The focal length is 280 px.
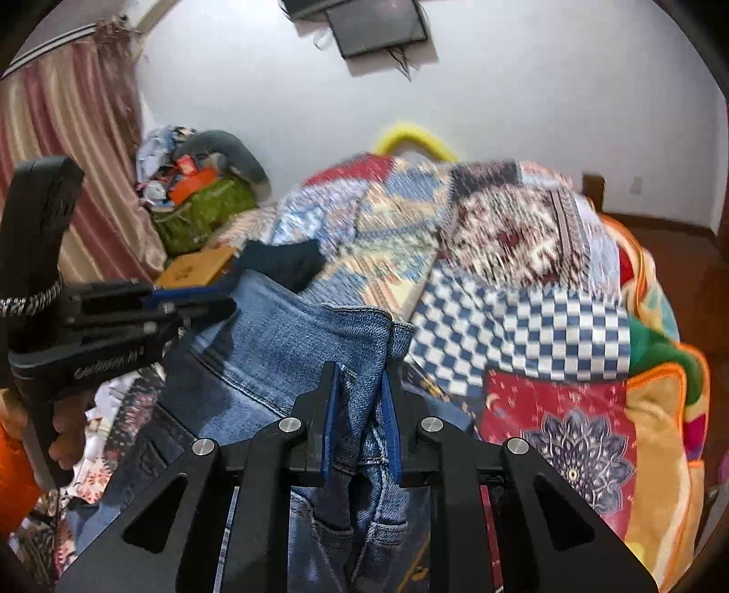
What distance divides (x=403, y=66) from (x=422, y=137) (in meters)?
0.378

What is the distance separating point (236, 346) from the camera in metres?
0.154

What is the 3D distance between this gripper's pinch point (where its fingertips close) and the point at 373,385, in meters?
0.020

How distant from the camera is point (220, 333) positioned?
0.531ft

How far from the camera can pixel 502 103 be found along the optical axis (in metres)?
0.908

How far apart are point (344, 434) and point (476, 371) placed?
7.43 inches

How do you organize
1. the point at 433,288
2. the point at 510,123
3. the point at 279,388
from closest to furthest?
the point at 279,388, the point at 433,288, the point at 510,123

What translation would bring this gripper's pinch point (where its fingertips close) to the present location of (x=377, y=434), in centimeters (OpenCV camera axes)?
(0.8, 1.8, -2.1)

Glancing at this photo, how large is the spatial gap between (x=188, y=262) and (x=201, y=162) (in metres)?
0.903

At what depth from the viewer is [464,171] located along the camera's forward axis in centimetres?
49.8

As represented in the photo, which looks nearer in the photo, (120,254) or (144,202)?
(120,254)

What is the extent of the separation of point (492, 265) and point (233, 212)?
5.166ft

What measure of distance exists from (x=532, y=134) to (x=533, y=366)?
128.2 cm

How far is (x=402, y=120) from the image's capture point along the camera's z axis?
3.725 ft

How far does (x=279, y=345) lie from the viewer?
14.3 centimetres

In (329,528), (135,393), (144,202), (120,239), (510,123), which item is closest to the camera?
(329,528)

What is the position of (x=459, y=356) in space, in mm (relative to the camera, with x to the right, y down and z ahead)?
(102, 54, 260)

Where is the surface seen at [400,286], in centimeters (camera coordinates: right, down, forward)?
(4.9, -1.7, 30.9)

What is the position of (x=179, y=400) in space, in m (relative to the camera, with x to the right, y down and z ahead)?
(-0.117, 0.065, 0.150)

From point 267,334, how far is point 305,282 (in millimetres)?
267

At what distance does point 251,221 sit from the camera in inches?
38.63

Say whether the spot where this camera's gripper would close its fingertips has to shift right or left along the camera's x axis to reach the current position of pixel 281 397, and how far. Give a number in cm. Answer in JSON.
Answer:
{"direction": "left", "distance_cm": 3.8}

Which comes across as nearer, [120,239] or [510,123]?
[510,123]

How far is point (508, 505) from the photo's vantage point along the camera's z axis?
48 millimetres

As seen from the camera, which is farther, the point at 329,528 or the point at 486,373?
the point at 486,373

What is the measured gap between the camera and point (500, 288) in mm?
293

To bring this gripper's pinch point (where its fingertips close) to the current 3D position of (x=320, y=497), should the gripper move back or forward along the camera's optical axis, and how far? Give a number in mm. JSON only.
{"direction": "back", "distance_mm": 38}
